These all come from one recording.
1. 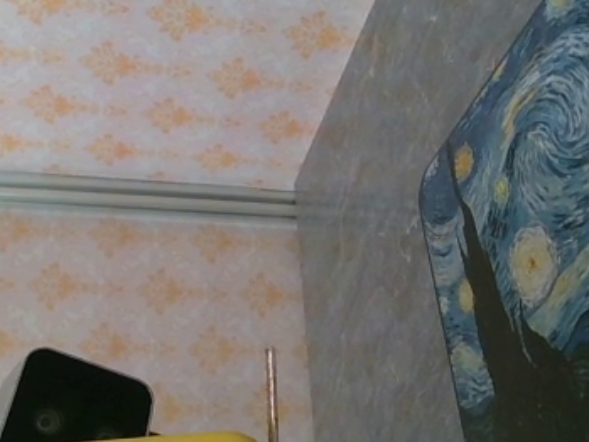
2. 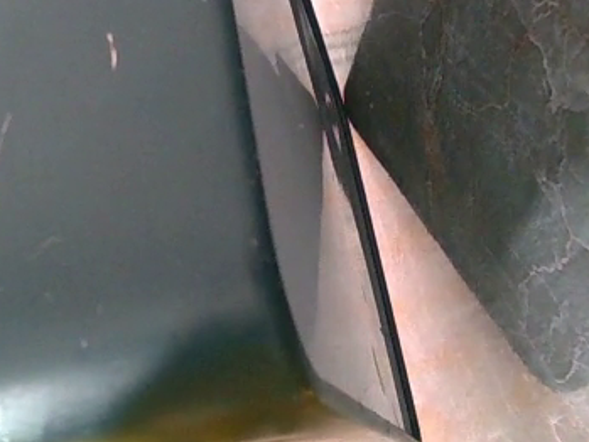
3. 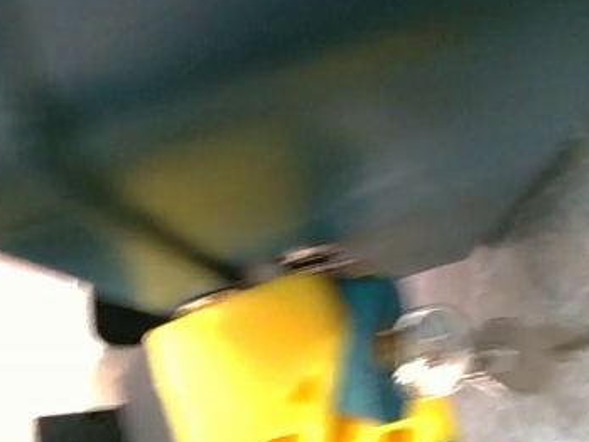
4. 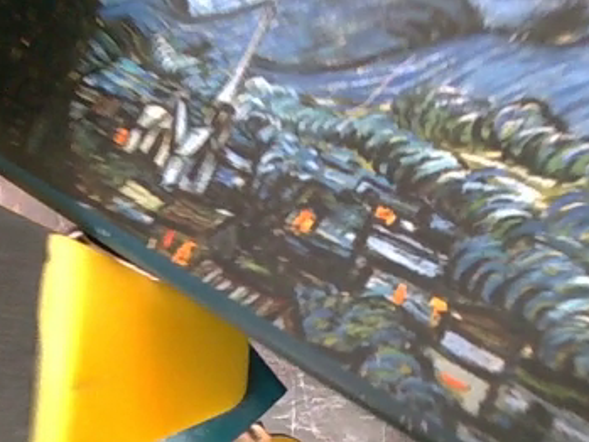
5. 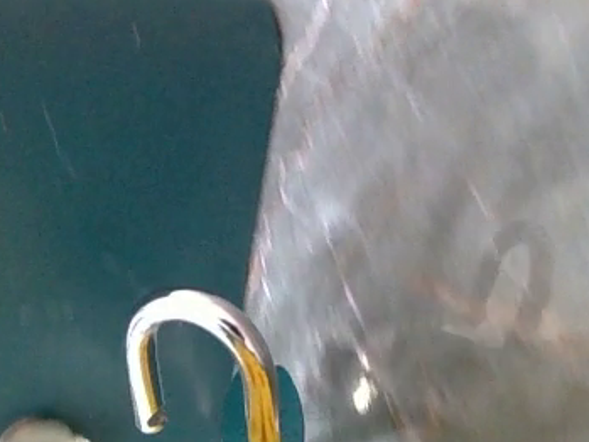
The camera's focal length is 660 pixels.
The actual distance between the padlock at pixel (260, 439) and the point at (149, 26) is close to 0.06 metres.
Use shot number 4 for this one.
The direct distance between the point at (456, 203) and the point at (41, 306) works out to 0.06 metres.
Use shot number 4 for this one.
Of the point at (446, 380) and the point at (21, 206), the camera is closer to the point at (446, 380).
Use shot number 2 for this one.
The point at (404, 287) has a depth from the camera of 0.24 metres.
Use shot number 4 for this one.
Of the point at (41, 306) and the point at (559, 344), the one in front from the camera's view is the point at (559, 344).
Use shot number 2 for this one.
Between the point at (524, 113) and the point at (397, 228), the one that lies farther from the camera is the point at (397, 228).
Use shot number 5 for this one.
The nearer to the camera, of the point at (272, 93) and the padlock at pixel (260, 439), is the padlock at pixel (260, 439).
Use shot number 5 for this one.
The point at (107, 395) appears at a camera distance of 0.12 metres.
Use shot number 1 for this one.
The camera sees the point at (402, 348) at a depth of 0.47 metres.
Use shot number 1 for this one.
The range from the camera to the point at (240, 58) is 0.64 metres.
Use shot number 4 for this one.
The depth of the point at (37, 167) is 0.11 metres.
